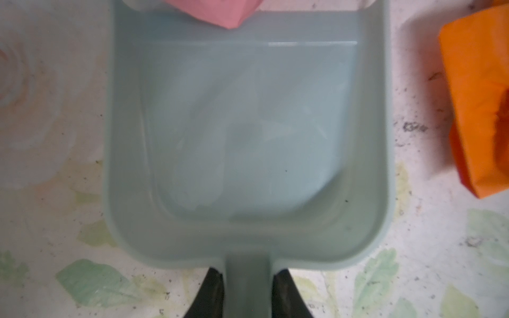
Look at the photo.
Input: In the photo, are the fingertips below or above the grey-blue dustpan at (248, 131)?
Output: Below.
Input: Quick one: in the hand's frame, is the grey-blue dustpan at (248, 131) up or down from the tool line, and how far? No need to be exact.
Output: 5 cm up.
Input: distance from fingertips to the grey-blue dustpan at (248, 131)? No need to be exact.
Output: Approx. 6 cm.
